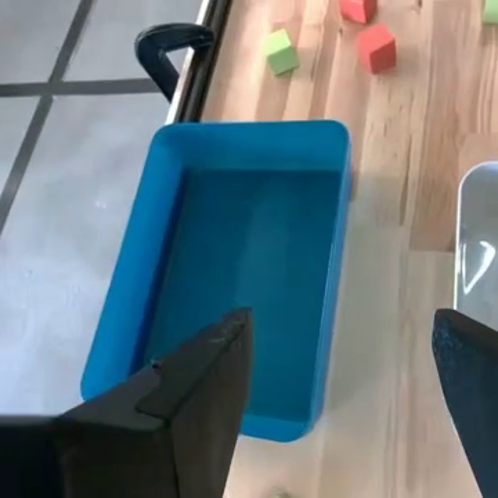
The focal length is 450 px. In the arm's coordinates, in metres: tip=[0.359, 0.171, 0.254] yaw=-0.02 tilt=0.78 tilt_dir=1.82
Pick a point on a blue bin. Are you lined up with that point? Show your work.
Blue bin: pixel (238, 263)
Spot straight below the gripper: (413, 406)
Offset right in the image ≈ -0.149 m
Offset up in the image ≈ 0.129 m
Image right, in the arm's axes = (cos(yaw), sin(yaw)) = (cos(-0.02), sin(-0.02)) = (1.000, -0.020)
Image up, in the arm's axes = (-sin(yaw), cos(yaw)) = (0.020, 1.000)
Move = offset right * image right + offset up * image up = -0.149 * (1.000, -0.020) + 0.129 * (0.020, 1.000) = (-0.146, 0.132) m
Goal = tip + move = (0.359, 0.171) + (-0.146, 0.132) = (0.213, 0.303) m
Distance to move = sqrt((-0.146)^2 + 0.132^2) = 0.197 m
Lined up (within 0.02 m)? 0.197 >= 0.02, so no
